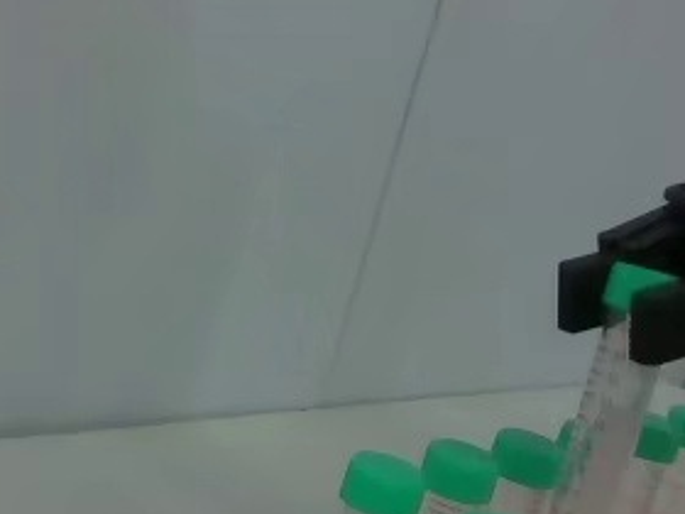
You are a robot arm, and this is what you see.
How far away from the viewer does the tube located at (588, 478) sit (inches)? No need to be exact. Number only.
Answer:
17
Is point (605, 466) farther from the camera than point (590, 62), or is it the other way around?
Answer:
point (590, 62)
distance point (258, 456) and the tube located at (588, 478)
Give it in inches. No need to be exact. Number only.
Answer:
11
